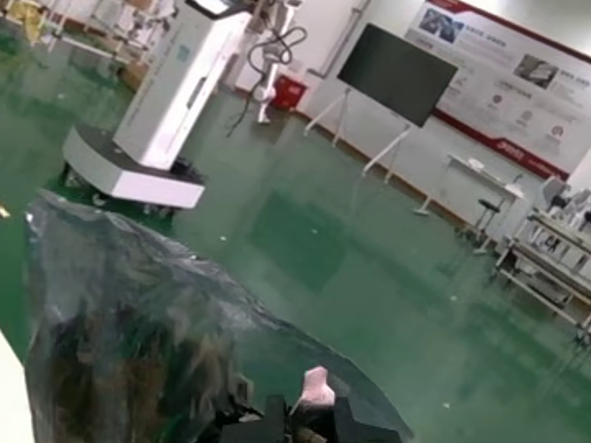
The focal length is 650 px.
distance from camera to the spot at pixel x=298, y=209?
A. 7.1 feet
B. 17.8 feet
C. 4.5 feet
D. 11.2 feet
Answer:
B. 17.8 feet
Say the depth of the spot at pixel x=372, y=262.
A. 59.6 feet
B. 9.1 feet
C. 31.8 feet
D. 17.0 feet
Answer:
D. 17.0 feet
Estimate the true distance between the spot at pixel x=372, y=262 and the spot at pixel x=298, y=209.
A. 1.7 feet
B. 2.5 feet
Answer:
B. 2.5 feet
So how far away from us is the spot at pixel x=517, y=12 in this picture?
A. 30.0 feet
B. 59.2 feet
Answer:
A. 30.0 feet
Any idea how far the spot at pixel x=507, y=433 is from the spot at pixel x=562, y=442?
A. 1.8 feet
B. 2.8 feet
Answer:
A. 1.8 feet
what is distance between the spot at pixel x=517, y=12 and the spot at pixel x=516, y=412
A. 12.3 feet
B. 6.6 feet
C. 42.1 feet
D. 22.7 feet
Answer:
D. 22.7 feet
